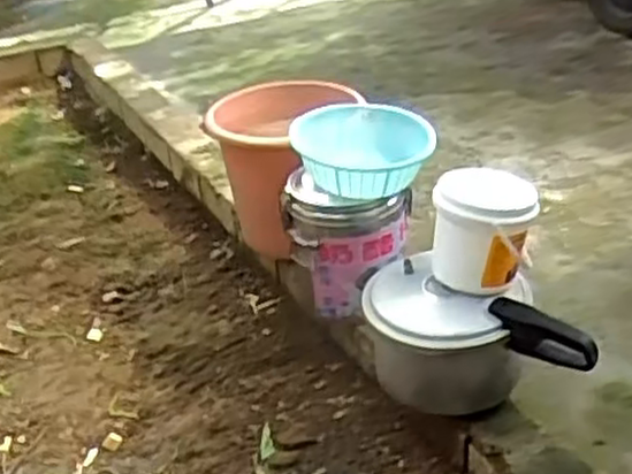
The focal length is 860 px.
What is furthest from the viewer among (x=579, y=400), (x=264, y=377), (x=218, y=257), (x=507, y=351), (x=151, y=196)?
(x=151, y=196)

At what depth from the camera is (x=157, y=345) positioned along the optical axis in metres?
1.993

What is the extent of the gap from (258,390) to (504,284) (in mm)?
645

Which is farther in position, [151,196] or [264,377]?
[151,196]

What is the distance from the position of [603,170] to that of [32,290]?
5.691ft

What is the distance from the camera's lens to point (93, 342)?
2066mm

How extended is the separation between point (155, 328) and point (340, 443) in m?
0.640

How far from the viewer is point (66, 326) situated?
2134 millimetres

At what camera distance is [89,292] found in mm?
2277

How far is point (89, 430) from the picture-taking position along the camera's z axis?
1.793 m

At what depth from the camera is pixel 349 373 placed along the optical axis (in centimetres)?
183.4

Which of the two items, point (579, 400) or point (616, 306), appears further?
point (616, 306)

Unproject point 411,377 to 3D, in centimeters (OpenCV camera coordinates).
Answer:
(16.1, 23.7, 143.5)

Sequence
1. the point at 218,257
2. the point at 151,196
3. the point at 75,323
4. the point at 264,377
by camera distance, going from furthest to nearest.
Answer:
the point at 151,196 > the point at 218,257 > the point at 75,323 > the point at 264,377

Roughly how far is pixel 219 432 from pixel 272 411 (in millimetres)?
122

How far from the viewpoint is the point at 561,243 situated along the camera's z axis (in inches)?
90.27

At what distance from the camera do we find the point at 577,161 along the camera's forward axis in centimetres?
280.1

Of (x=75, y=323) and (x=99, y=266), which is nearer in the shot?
(x=75, y=323)

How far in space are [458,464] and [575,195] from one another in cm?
128.2

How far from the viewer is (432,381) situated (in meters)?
1.441

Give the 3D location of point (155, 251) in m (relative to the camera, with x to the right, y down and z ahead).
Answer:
(-0.452, 0.042, 2.475)

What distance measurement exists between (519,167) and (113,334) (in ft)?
4.723

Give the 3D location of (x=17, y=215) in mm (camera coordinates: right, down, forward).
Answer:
(-903, -63, 2676)
